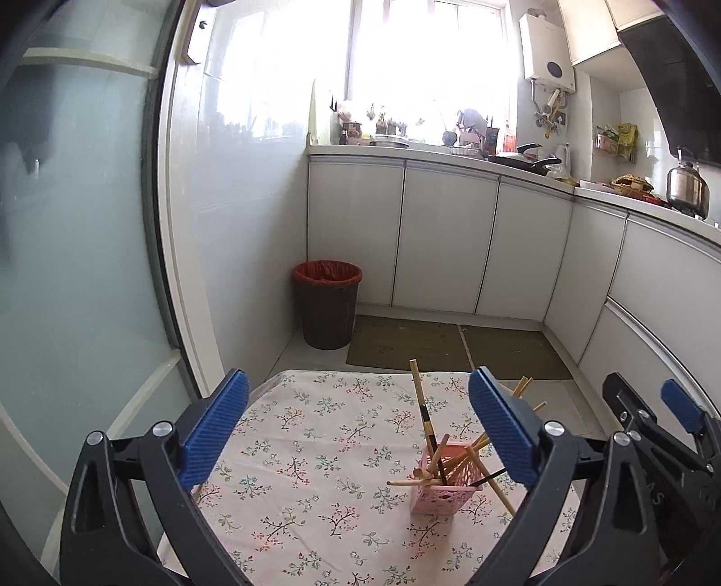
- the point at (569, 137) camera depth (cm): 116.2
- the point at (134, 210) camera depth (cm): 22.2
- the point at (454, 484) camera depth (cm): 29.3
